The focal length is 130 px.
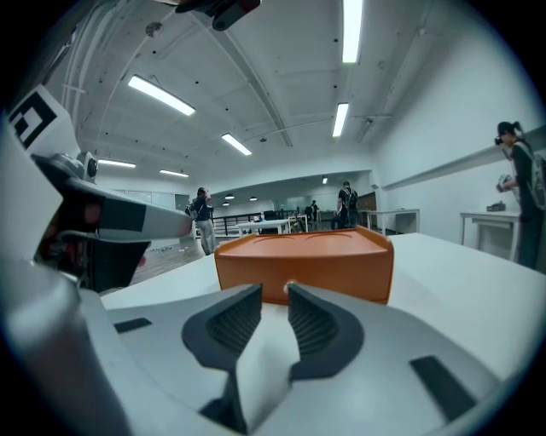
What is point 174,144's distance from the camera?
3284 mm

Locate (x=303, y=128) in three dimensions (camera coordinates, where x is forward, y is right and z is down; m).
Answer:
(3.346, 0.874, -2.815)

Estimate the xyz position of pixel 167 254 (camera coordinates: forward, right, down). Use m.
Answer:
(3.230, -3.273, 1.016)

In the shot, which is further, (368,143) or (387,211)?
(368,143)

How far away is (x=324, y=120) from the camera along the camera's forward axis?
2.711 meters

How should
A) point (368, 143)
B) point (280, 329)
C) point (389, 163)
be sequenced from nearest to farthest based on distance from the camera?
point (280, 329)
point (389, 163)
point (368, 143)

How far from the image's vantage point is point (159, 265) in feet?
7.623

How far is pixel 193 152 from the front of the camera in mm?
4039

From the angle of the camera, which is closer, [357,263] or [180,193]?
[357,263]

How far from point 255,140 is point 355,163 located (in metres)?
3.491

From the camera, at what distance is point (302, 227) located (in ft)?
9.602

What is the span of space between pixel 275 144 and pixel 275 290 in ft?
16.613

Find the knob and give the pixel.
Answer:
(286, 287)

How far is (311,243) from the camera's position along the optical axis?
204 mm

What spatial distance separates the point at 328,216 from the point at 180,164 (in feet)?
22.738

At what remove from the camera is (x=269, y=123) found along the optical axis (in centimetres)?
323.5

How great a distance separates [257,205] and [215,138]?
10.625 feet

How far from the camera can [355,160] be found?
371.9 cm
